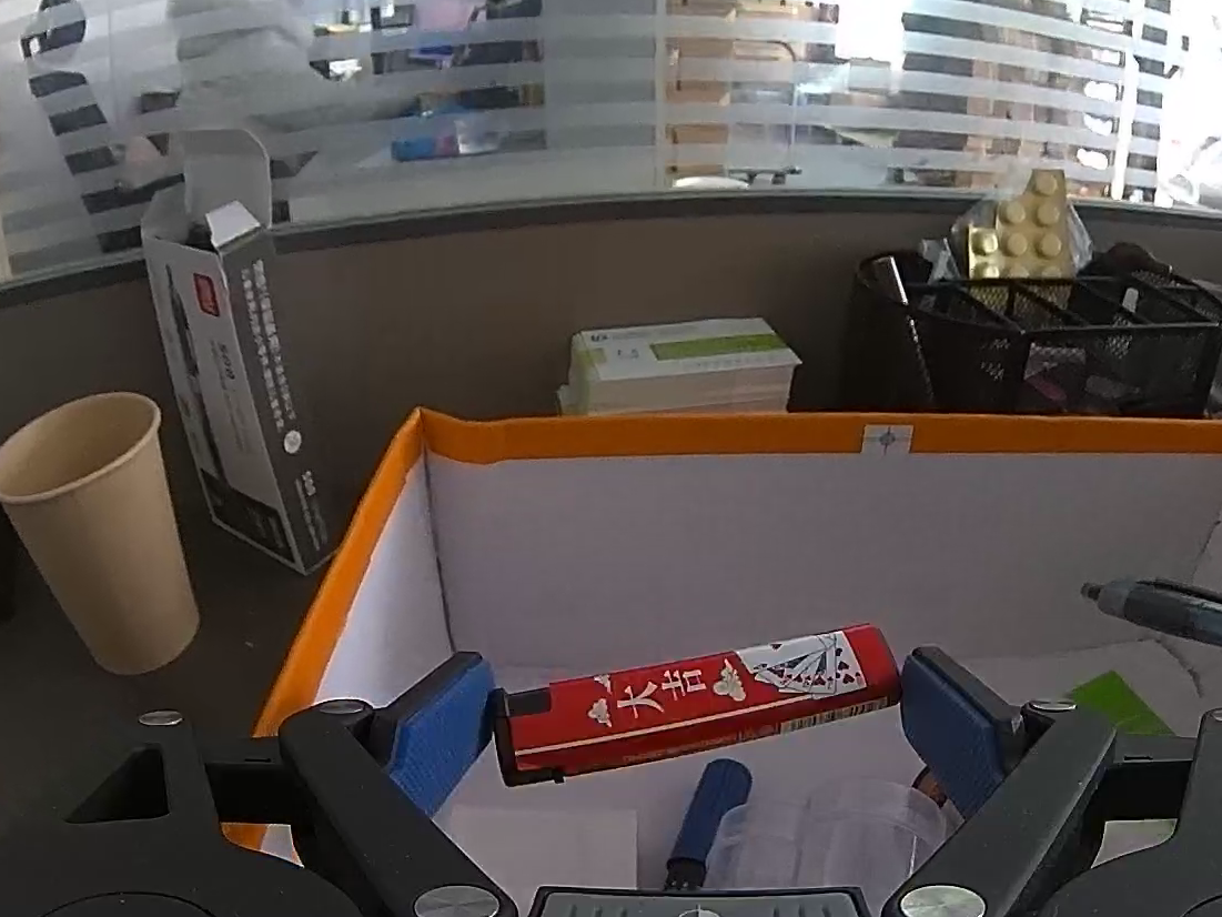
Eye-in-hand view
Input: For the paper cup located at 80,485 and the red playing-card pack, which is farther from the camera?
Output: the paper cup
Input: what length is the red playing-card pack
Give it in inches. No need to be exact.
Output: 3 in
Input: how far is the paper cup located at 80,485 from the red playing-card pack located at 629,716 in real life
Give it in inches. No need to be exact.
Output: 8 in
